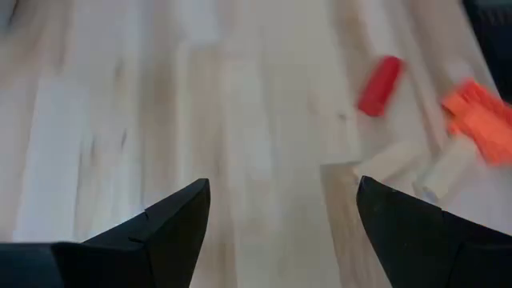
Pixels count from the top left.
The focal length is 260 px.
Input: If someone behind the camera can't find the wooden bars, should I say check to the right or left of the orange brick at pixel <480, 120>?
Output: left
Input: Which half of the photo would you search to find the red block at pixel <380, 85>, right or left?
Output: right
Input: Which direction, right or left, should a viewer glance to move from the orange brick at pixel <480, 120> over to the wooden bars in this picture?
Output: left
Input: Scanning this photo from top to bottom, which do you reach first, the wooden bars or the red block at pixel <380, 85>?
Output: the red block
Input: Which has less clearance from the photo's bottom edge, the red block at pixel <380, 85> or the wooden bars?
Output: the wooden bars
